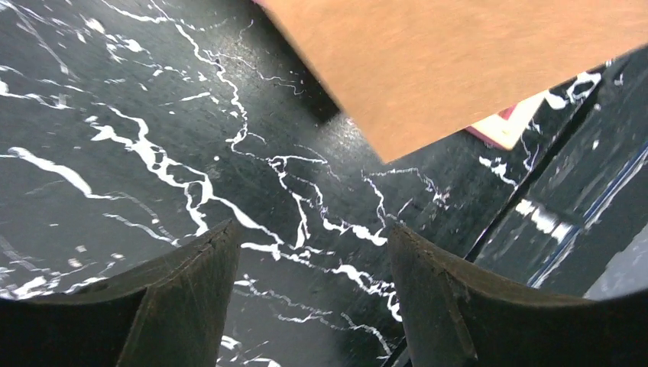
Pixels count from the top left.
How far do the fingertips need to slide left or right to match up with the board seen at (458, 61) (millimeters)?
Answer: right: 53
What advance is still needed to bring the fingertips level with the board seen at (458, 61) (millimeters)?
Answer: 28
